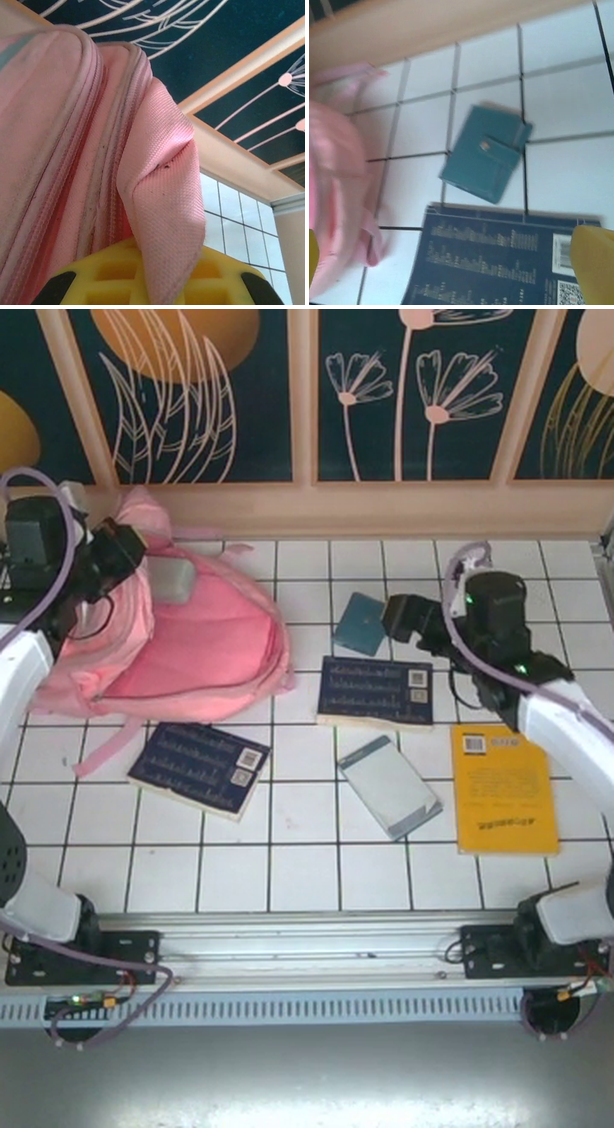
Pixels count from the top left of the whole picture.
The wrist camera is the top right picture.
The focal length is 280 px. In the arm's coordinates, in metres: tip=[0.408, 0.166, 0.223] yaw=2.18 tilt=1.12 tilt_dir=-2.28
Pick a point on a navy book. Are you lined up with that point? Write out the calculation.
Navy book: at (493, 263)
Spot straight below the gripper: (548, 291)
Error right in the picture ≈ -0.047 m
Error up in the picture ≈ 0.028 m
Picture right, in the arm's axes = (cos(yaw), sin(yaw)) = (cos(2.18), sin(2.18)) = (-0.572, 0.820)
Picture up, in the arm's axes = (-sin(yaw), cos(yaw)) = (-0.820, -0.572)
Move = error right × picture right + error up × picture up = -0.047 × (-0.572, 0.820) + 0.028 × (-0.820, -0.572) = (0.004, -0.055) m
Target = tip + move = (0.408, 0.166) + (0.004, -0.055) = (0.412, 0.111) m
Distance to move = √(0.004² + (-0.055)²) = 0.055 m
Lined up (within 0.02 m)? 0.055 ≥ 0.02, so no
